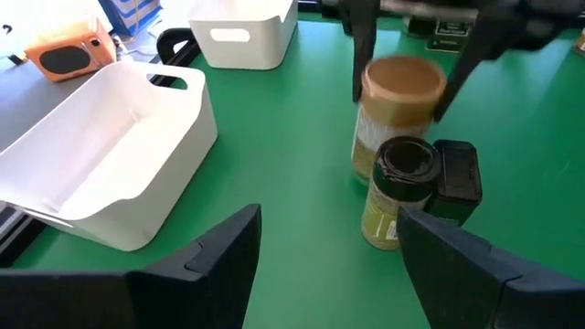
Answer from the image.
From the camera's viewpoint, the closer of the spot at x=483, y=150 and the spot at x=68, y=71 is the spot at x=483, y=150.
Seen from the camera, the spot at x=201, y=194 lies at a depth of 321 mm.
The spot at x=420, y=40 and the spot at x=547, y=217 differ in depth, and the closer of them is the spot at x=547, y=217.
